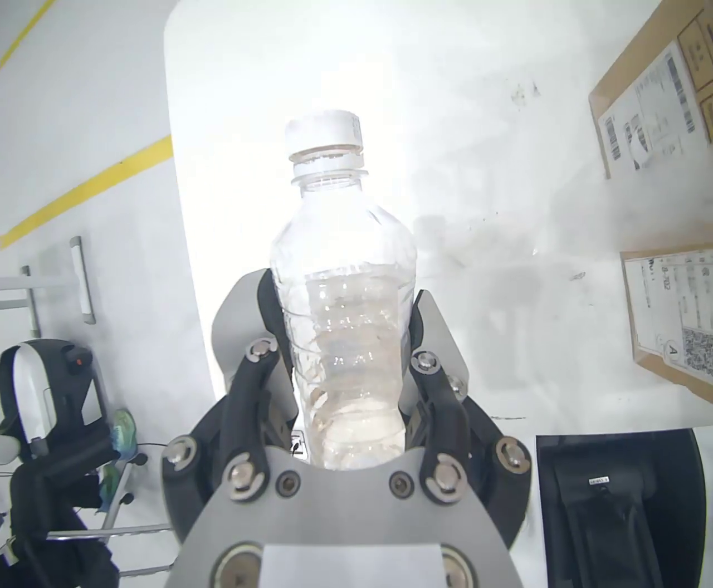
Seen from the camera, the point at x=477, y=185 lies at a depth of 0.242 metres.
The camera is separated from the point at x=130, y=362 by 1.332 metres.
The distance from the camera to the point at x=462, y=306 is 0.258 metres.
The depth of the point at x=97, y=329 minus the depth of the point at x=477, y=26 comes out to 1.164 metres.
The distance from the camera to the point at x=269, y=200 is 0.309 metres.
